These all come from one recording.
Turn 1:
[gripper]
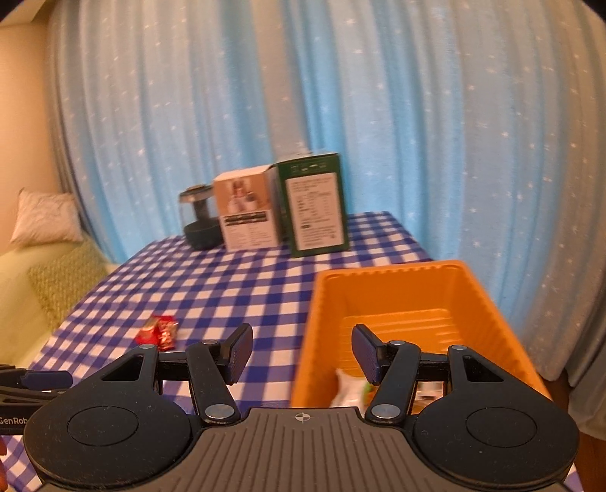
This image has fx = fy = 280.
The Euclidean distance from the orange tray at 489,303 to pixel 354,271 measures 183 millimeters.
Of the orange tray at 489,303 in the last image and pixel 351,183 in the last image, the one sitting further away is pixel 351,183 in the last image.
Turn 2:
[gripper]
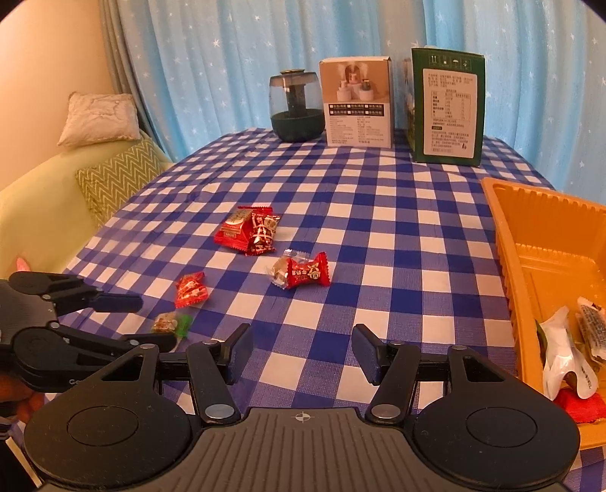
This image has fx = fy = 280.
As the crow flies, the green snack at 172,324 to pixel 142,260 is 149 millimeters.
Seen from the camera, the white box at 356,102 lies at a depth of 472 millimeters.
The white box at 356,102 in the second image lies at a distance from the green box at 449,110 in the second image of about 182 millimeters.
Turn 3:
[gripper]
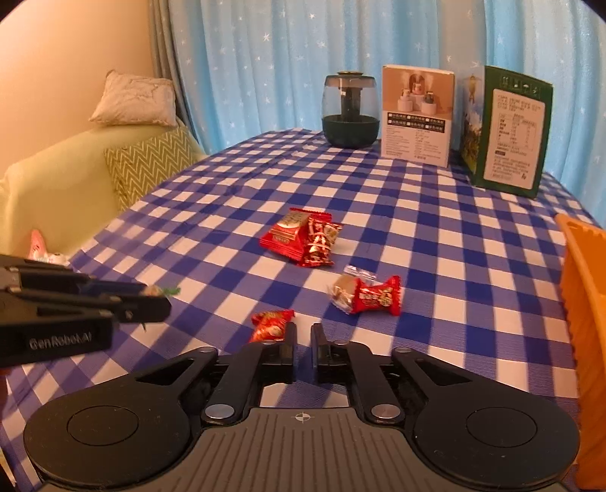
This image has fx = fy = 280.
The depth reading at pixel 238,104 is 1084 millimeters.
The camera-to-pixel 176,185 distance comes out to 455 millimeters.
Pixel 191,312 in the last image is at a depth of 224 millimeters.
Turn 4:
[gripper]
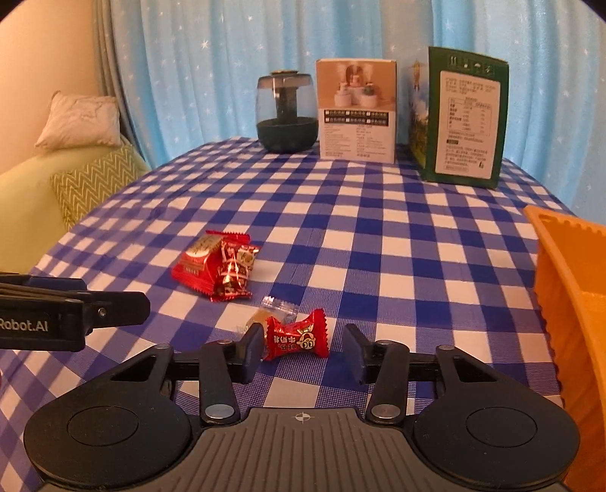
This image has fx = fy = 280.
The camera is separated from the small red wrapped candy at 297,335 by 163 millimeters.
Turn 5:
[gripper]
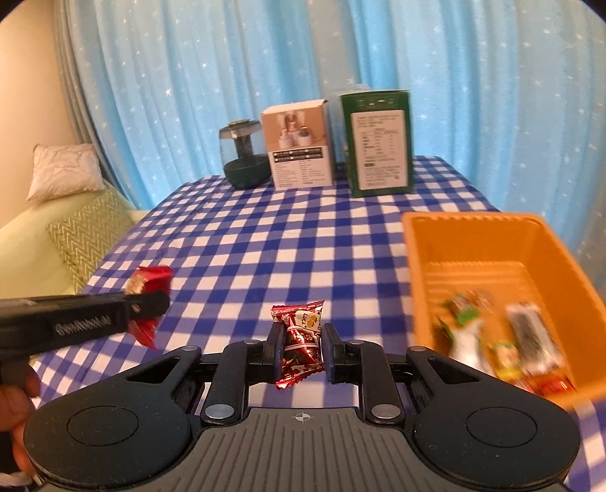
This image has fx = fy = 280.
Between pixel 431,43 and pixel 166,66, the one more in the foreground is pixel 431,43.
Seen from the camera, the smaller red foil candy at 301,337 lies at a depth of 134 millimeters.
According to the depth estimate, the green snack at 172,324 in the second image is 224 millimeters from the camera.
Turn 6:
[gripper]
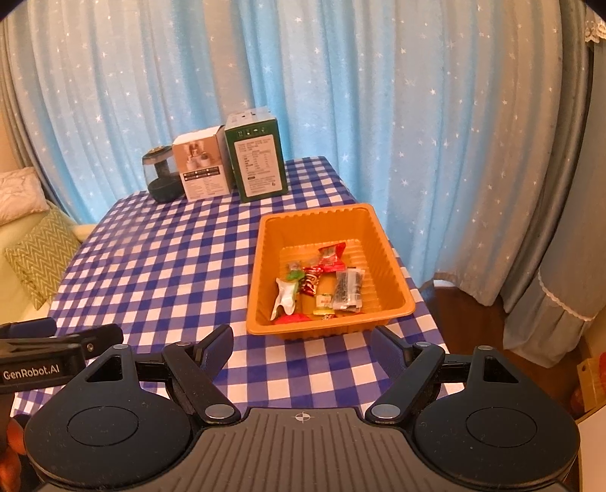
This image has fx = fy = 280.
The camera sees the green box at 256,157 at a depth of 644 millimeters.
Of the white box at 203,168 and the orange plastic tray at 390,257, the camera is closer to the orange plastic tray.
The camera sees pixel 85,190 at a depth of 1161 millimeters.
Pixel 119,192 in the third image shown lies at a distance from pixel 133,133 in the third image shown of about 276 millimeters.
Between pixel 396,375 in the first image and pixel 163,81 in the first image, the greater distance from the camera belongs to pixel 163,81 in the first image.
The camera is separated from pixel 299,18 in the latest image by 612 millimeters.
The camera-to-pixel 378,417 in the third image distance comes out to 55 millimeters.
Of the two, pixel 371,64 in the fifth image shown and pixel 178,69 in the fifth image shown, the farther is pixel 178,69 in the fifth image shown.
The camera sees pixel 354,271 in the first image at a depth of 382 millimeters.
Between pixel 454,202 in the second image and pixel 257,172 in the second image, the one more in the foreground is pixel 454,202 in the second image.
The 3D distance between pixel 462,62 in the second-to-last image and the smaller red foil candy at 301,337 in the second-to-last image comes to 851 millimeters.
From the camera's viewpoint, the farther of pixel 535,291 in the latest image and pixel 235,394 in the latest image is pixel 535,291 in the latest image.
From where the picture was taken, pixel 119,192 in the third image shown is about 1030 millimeters away.
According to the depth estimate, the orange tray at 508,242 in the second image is 171 millimeters from the camera.
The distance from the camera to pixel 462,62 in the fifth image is 548 millimeters.
